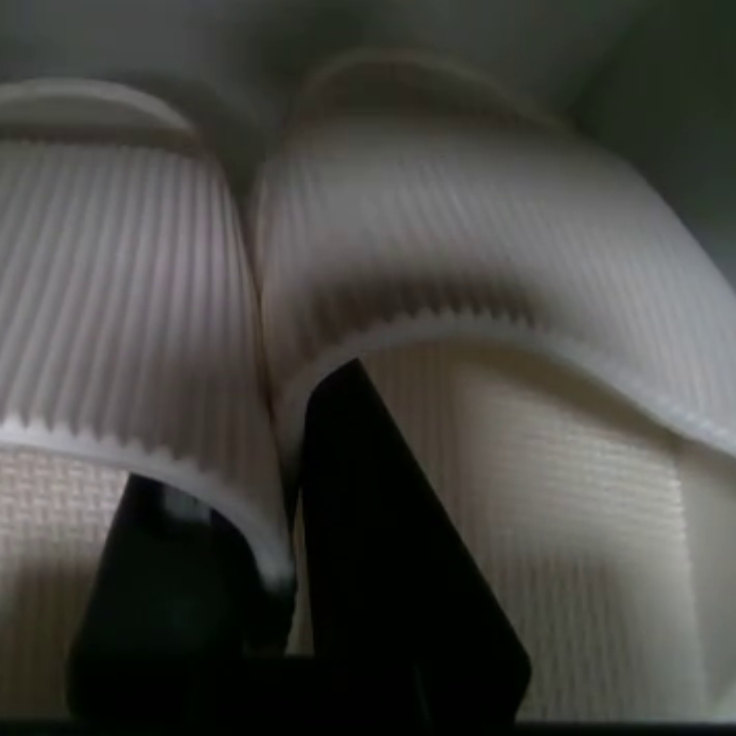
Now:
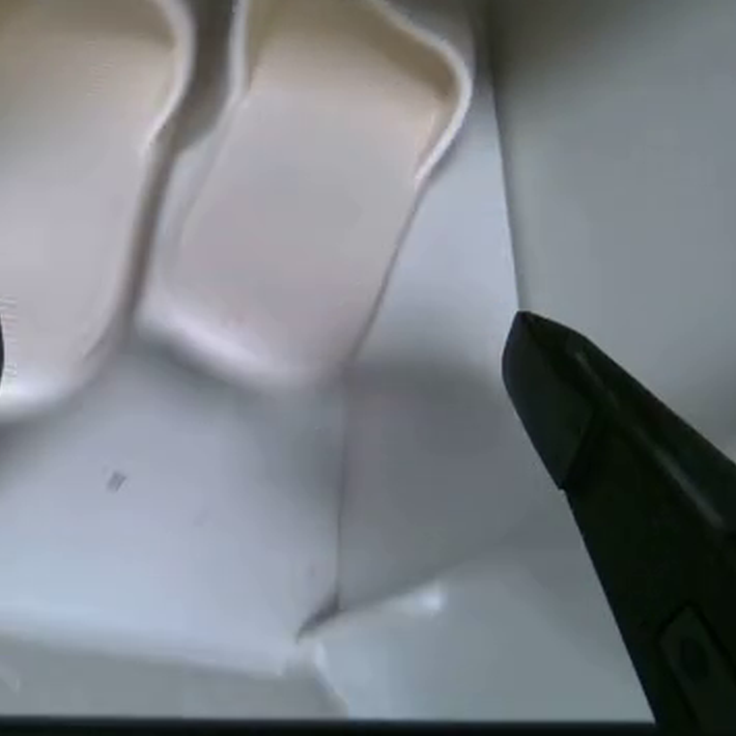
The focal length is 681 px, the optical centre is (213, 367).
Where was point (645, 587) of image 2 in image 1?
on the gripper
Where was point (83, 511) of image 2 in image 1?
out of view
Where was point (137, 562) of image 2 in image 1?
out of view
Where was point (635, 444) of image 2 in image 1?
on the gripper
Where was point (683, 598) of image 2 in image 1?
on the gripper
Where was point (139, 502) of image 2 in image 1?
out of view
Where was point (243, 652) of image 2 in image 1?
out of view
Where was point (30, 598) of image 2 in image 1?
out of view
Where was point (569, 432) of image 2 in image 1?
on the gripper
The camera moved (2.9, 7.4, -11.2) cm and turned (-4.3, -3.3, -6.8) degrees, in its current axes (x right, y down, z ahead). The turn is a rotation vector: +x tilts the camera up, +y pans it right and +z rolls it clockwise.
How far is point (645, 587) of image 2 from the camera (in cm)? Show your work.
Same point in image 1: it moves with the camera, so can't triangulate
Estimated depth: about 9.0 cm
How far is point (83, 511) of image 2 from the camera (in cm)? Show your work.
Same point in image 1: out of view, so can't triangulate
Estimated depth: about 37.1 cm
